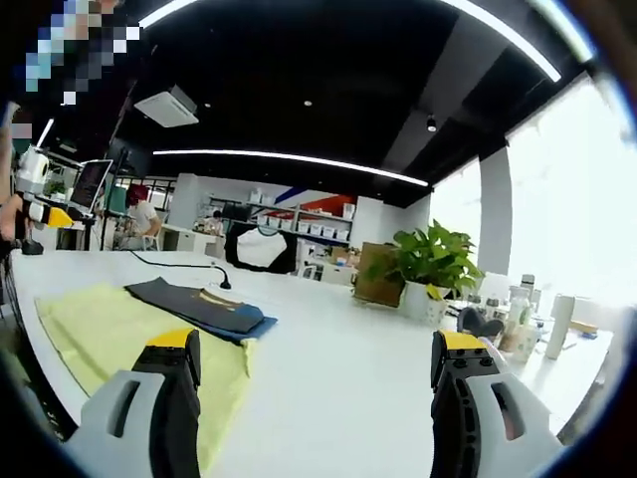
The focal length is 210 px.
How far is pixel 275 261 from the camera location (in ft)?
4.086

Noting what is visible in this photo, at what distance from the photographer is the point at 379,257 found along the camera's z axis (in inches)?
34.34

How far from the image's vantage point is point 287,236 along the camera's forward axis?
52.53 inches

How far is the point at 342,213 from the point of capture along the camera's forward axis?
5.346 m

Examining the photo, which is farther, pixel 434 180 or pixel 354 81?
pixel 434 180

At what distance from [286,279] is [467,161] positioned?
3288 mm

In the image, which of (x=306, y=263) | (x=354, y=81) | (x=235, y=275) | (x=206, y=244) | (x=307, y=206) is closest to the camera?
(x=235, y=275)

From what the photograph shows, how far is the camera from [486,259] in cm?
194.5

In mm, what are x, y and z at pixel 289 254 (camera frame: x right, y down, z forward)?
(-164, 97, 1269)

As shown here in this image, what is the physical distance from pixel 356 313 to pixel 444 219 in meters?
3.508

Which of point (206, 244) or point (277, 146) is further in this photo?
point (277, 146)

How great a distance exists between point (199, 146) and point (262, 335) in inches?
200.00

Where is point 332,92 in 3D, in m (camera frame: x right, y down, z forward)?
(0.214, -1.878, 2.222)

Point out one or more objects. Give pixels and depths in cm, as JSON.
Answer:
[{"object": "garment", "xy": [199, 307], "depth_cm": 38.6}]

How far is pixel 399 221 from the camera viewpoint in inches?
209.29

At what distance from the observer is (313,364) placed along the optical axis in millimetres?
289

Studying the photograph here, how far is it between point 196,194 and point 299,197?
3.307 m

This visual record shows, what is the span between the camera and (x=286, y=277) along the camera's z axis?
1103 millimetres
